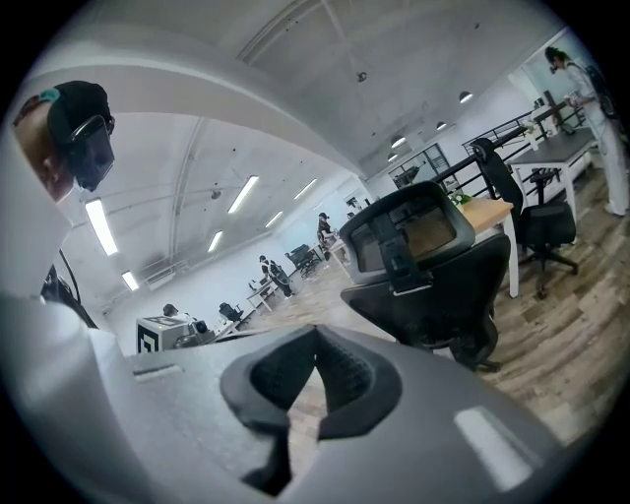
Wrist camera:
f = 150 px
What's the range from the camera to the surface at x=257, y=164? Roughly 3633 millimeters.
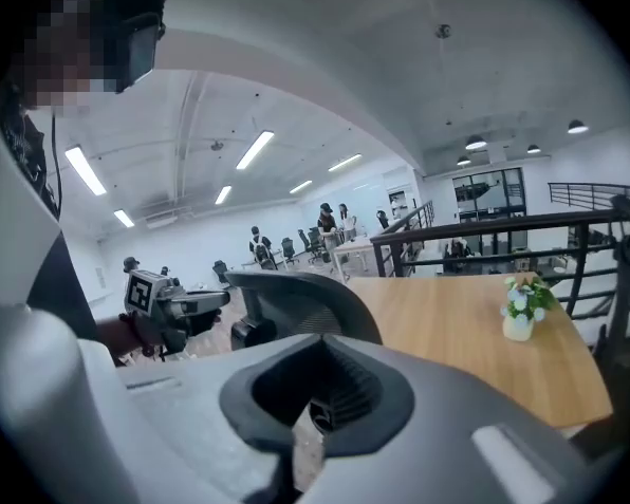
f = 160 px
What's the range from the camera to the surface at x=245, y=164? Roughly 2855 millimeters.
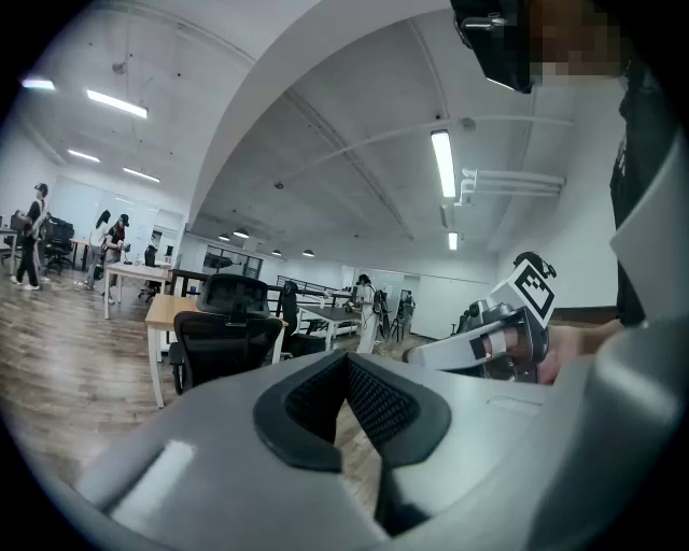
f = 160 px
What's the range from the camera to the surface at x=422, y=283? Roughly 5484 millimeters.
